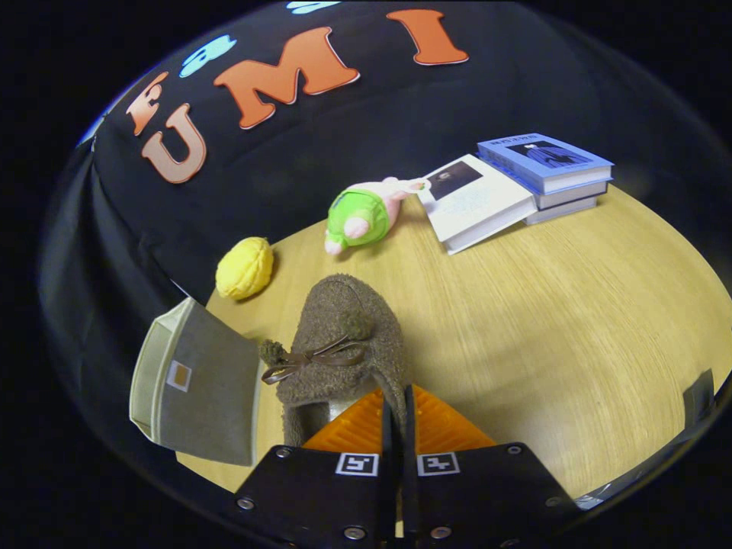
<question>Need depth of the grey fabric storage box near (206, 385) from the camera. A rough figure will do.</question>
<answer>approximately 26 centimetres</answer>
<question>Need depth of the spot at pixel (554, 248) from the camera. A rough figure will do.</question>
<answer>approximately 28 centimetres</answer>
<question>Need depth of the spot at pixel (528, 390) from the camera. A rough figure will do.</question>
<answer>approximately 18 centimetres</answer>
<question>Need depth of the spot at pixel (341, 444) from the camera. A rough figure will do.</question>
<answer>approximately 8 centimetres</answer>
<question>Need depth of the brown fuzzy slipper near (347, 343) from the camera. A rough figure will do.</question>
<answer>approximately 15 centimetres</answer>
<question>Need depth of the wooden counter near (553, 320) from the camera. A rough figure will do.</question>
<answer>approximately 22 centimetres</answer>
